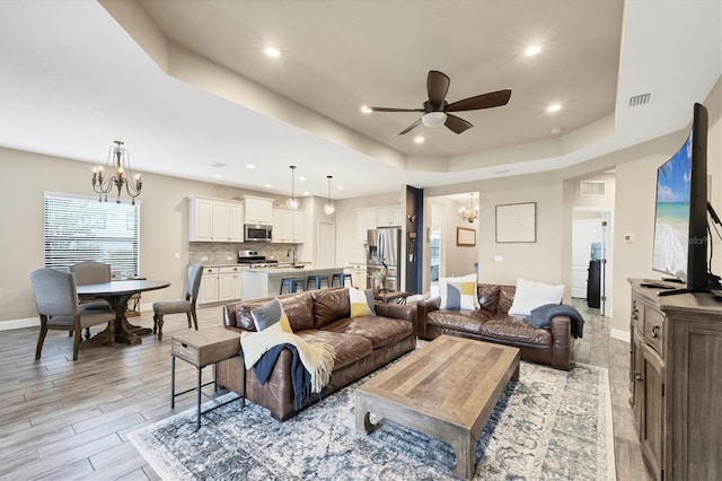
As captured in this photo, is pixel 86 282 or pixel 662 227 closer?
pixel 662 227

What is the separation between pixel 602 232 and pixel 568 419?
550 centimetres

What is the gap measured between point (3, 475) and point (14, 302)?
15.2 feet

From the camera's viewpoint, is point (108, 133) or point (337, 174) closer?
point (108, 133)

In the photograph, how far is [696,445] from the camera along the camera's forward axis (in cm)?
138

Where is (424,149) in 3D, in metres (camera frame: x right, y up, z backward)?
(1.16, 1.65, -5.58)

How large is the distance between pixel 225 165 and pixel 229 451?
15.8 ft

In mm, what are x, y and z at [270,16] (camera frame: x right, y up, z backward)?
(-690, 1701, -2328)

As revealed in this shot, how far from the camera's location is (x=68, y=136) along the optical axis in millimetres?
4234

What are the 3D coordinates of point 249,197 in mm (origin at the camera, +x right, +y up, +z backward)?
(-2779, 1086, -7664)

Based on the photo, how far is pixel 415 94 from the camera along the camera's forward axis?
11.5 ft

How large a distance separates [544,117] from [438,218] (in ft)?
16.3

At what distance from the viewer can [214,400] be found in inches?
99.5

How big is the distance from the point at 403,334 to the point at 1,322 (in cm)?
615

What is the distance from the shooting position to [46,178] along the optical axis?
515 cm

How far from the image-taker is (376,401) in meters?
2.03

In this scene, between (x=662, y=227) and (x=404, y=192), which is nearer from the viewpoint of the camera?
(x=662, y=227)

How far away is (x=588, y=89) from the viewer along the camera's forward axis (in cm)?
339

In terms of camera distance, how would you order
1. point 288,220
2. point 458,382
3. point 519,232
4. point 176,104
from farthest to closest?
point 288,220, point 519,232, point 176,104, point 458,382

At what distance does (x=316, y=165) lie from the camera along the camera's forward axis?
554 centimetres

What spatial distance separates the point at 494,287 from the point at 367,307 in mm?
2024

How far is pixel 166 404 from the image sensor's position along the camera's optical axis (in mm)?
2576

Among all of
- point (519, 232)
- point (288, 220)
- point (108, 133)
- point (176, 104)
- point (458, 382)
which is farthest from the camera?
point (288, 220)
